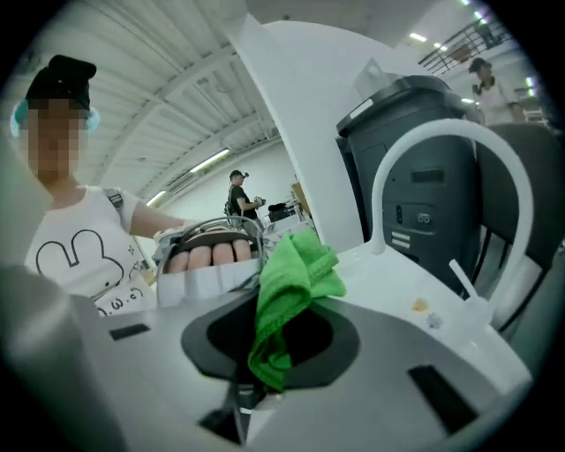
What's the z-distance of pixel (312, 278) from the camera?
Pixel (312, 278) sits about 0.3 ft away.
Now find how far pixel (183, 152) is from the cloth seen at (293, 287).
It's about 12.5 ft.
Tell me whether pixel (267, 149) is closer to the camera than pixel (259, 129). Write 1 for yes and 0 for no.
0
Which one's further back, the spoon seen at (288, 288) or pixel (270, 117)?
I don't see a spoon.
